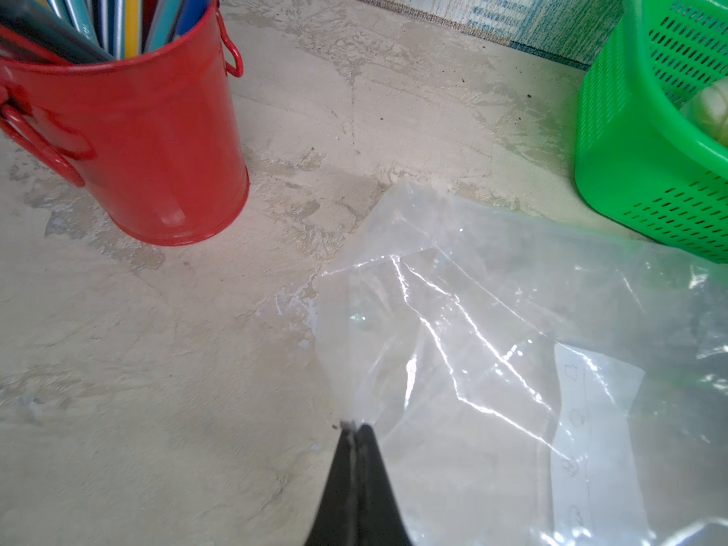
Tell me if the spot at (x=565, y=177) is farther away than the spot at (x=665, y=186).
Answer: yes
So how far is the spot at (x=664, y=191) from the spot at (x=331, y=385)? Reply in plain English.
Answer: ~0.277m
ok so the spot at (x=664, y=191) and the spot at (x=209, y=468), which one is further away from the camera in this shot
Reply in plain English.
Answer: That would be the spot at (x=664, y=191).
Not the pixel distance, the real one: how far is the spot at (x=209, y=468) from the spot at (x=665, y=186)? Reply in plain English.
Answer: Best guess: 0.344m.
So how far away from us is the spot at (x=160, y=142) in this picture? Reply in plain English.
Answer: 0.125m, roughly.
